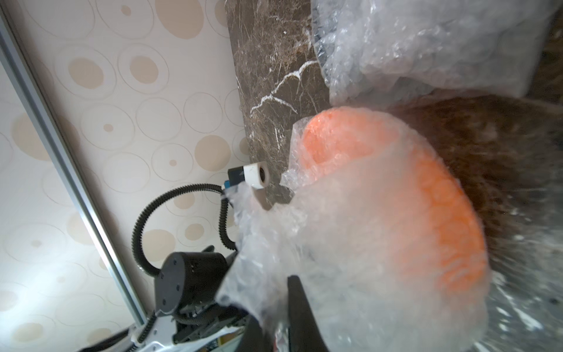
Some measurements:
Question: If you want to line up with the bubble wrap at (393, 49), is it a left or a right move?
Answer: It's right for the bubble wrap at (393, 49).

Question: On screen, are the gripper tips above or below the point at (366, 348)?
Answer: The gripper tips appear above the point at (366, 348) in the photo.

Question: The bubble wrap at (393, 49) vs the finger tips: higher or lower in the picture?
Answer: The bubble wrap at (393, 49) is higher in the picture.

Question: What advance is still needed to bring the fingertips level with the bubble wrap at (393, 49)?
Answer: Still 6.9 centimetres.

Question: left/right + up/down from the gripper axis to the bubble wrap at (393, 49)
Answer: Move the gripper 6.4 centimetres to the right and 9.7 centimetres up.

